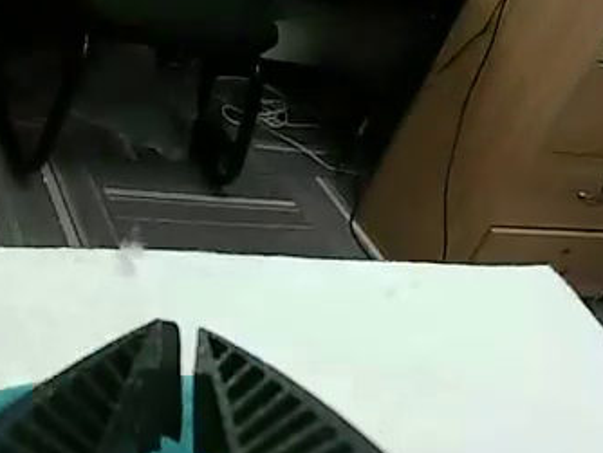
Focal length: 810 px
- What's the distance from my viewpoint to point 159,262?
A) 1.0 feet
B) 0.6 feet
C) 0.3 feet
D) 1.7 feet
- A) 1.0 feet
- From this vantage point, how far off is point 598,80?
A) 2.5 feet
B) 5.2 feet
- B) 5.2 feet
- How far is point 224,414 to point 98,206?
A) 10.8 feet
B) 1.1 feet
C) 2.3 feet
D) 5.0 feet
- D) 5.0 feet
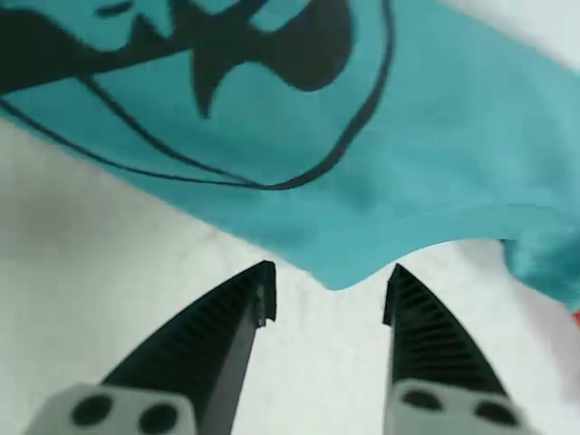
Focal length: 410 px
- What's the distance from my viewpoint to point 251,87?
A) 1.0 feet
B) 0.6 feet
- B) 0.6 feet
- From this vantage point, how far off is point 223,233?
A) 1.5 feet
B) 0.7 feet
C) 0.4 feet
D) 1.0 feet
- B) 0.7 feet
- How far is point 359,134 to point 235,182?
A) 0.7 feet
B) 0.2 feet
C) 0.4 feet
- B) 0.2 feet
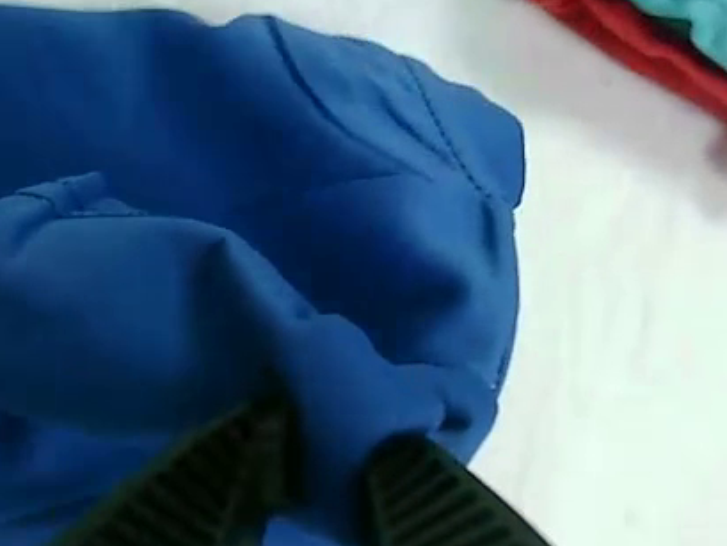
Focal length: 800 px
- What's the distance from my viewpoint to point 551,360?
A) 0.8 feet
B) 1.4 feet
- A) 0.8 feet
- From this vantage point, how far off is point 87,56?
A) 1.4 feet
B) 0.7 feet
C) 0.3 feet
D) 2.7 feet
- B) 0.7 feet
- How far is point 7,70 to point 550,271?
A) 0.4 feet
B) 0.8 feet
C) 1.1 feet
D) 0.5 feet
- D) 0.5 feet
